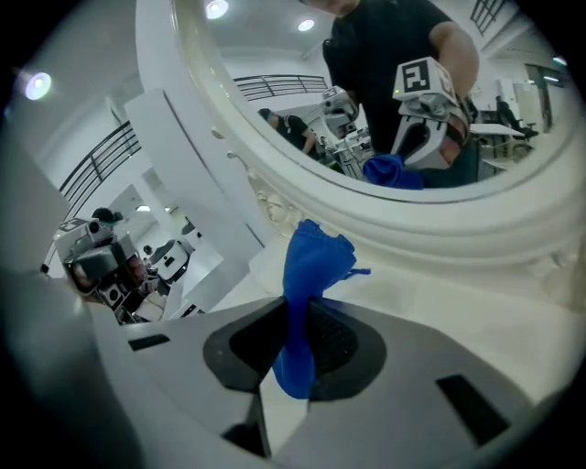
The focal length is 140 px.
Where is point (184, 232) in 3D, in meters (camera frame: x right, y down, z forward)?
(-1.658, 0.008, 1.764)

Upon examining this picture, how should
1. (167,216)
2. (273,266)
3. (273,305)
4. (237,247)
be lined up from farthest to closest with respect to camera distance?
(167,216) > (237,247) > (273,266) > (273,305)

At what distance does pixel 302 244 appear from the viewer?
0.379 feet

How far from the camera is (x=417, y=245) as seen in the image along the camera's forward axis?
0.11 metres

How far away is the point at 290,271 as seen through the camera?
10.7cm

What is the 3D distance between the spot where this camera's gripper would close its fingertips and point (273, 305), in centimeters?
2.1

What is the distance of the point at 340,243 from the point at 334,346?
7.5 cm

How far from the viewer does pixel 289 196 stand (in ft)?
0.70

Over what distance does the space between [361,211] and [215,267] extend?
86.7 cm

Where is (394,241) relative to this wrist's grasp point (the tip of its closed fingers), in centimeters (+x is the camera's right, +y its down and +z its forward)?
(11.5, -4.2, 2.5)

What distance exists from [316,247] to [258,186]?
0.25 m

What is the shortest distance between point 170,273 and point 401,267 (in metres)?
2.53

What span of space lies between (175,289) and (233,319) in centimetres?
146.9

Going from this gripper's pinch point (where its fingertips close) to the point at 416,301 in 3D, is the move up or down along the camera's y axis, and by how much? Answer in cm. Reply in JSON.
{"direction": "down", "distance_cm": 3.3}

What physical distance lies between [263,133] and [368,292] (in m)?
0.30

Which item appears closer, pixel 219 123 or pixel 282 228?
pixel 219 123

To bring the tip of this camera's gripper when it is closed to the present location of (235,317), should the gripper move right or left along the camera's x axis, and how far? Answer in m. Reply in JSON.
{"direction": "left", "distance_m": 0.027}

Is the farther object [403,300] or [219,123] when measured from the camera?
[219,123]

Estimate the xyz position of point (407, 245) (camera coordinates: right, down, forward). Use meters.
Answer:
(0.118, 0.014, 0.121)

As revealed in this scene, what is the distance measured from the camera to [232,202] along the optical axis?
0.78m

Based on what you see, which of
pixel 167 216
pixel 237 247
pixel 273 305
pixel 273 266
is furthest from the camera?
pixel 167 216

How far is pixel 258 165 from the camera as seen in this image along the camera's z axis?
0.706 ft

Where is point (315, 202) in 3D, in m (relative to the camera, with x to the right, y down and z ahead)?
(0.028, -0.039, 0.185)

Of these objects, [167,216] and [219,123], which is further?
[167,216]

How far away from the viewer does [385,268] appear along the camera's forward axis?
0.18m

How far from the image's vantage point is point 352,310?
78 mm

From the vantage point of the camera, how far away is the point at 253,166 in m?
0.23
